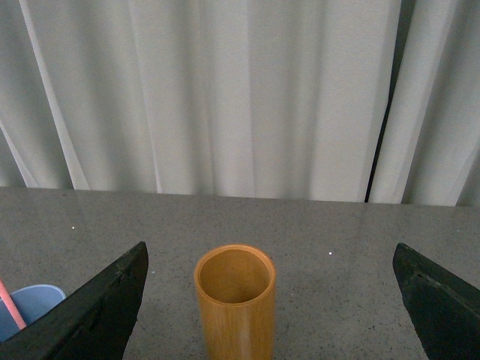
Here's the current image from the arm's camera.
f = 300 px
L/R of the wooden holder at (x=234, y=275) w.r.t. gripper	left
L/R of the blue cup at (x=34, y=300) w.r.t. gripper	left
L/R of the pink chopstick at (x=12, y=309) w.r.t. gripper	left
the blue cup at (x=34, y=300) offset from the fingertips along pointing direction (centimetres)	12.5
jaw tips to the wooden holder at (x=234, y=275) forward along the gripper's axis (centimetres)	15.9
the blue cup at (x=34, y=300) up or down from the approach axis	down
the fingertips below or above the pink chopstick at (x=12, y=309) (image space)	above
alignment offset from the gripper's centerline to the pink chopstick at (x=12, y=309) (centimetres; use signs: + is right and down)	(-22.5, 17.4)
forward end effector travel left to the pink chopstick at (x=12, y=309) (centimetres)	10.7
